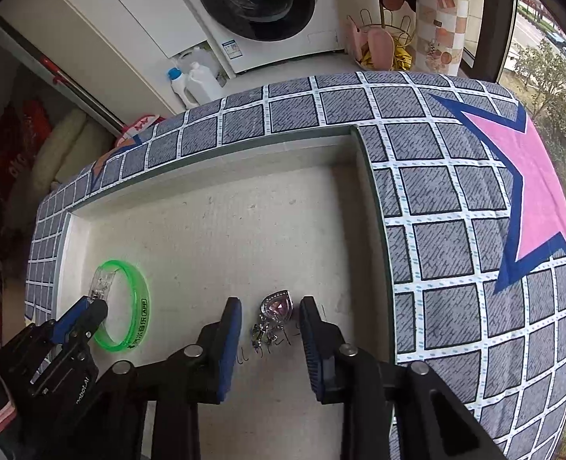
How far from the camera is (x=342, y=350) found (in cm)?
7.6

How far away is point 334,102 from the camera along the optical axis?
6.72 inches

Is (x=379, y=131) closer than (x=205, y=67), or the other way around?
(x=379, y=131)

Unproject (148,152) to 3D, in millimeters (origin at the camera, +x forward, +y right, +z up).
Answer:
(214, -137, 83)

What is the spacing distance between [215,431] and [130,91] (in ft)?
3.70

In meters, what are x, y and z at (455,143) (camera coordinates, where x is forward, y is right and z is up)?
(0.137, 0.127, 0.065)

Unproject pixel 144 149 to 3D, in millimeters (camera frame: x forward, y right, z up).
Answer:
(217, -144, 87)

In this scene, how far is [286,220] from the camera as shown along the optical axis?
0.489 feet

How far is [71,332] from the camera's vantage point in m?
0.11

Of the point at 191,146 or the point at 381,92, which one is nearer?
the point at 381,92

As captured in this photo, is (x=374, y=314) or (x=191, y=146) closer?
(x=374, y=314)

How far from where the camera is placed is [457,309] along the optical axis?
10.6 cm

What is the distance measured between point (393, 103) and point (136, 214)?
238 mm

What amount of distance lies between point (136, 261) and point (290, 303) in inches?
5.24

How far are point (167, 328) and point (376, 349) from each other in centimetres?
13.4

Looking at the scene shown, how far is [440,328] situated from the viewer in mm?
106

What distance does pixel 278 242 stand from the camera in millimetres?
146

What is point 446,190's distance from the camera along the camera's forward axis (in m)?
0.13

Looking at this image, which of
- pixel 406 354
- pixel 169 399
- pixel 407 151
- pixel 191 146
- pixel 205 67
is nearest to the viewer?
pixel 169 399

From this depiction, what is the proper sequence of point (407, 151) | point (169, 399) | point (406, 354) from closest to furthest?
point (169, 399), point (406, 354), point (407, 151)

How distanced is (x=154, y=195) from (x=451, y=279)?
22.1 centimetres

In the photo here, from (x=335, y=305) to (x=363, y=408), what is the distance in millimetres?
75

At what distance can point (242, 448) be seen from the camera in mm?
105
